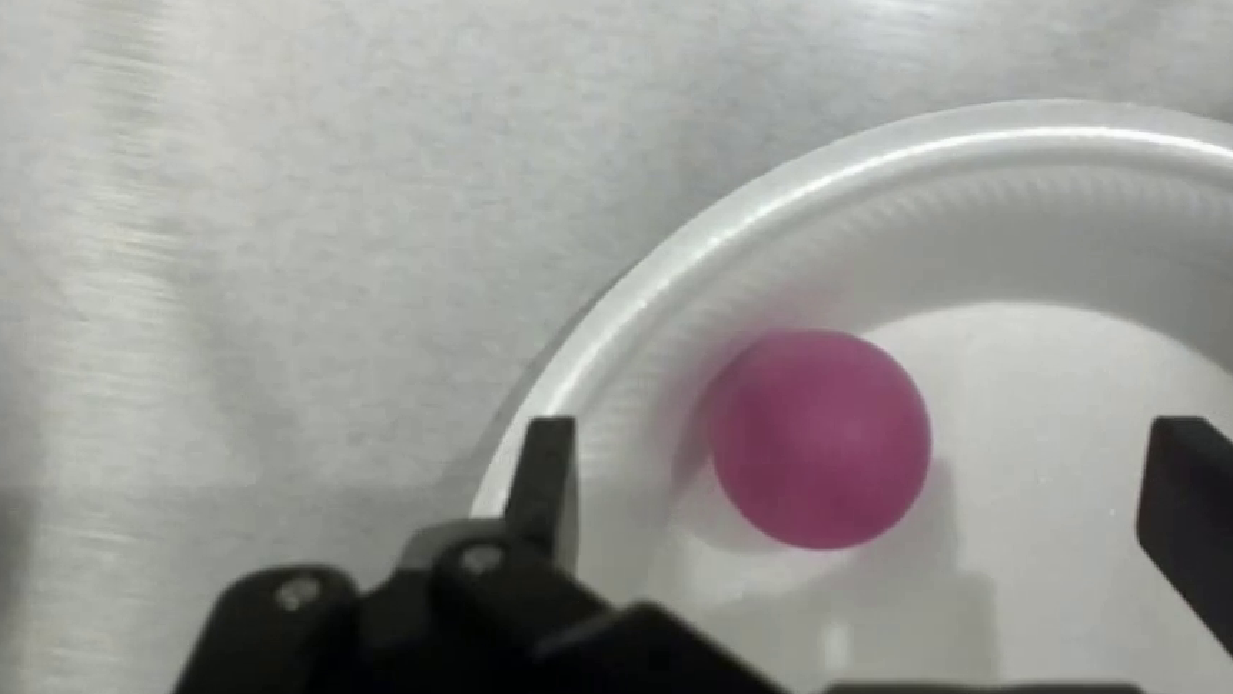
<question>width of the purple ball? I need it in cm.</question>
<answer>Around 4.0 centimetres.</answer>
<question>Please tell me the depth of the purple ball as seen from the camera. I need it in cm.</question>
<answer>Around 18.2 centimetres.</answer>
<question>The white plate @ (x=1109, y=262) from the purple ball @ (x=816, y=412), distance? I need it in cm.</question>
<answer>Around 6.9 centimetres.</answer>
